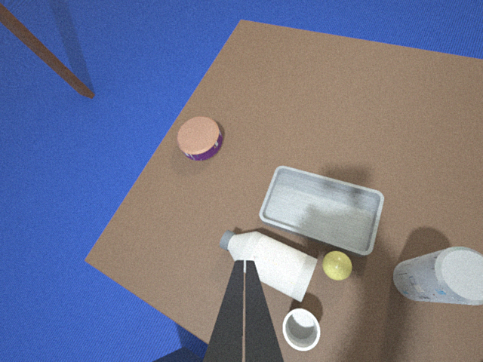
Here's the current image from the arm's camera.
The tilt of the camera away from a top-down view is 25°.
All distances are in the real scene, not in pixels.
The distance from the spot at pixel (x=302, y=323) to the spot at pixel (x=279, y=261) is 99 mm.
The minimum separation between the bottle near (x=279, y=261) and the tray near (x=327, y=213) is 21 mm.
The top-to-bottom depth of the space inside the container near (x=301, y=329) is 54 mm.
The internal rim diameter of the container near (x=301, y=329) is 39 mm.
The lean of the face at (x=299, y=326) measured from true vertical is 90°.
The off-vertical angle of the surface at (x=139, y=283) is 90°.
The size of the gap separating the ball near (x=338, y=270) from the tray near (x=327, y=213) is 6 mm.
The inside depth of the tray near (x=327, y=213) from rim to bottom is 21 mm.
